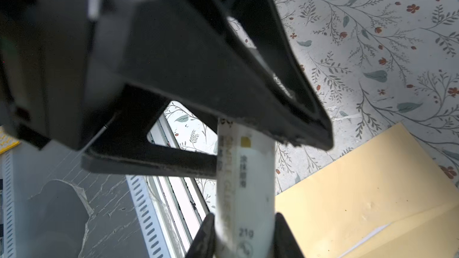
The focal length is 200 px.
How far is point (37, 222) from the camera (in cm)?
46.7
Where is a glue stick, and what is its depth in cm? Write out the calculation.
Pixel: (245, 198)
Opposite edges: (215, 205), (274, 206)
Size in the image = √((274 − 215)² + (206 − 205)²) = 59 px
True size ≈ 2.2 cm
Distance from the camera = focal length × true size ÷ size in the image = 200 × 2.2 ÷ 59 = 7.5 cm
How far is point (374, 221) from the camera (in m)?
0.267
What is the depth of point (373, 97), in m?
0.313
